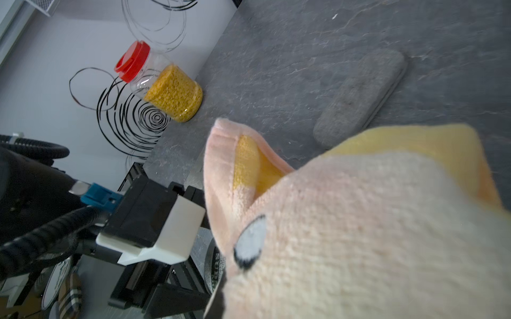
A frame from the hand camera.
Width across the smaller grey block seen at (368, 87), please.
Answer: 6.4 centimetres.
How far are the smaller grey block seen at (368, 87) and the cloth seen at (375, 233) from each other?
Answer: 27.3 centimetres.
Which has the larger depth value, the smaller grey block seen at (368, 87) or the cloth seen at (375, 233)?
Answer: The smaller grey block.
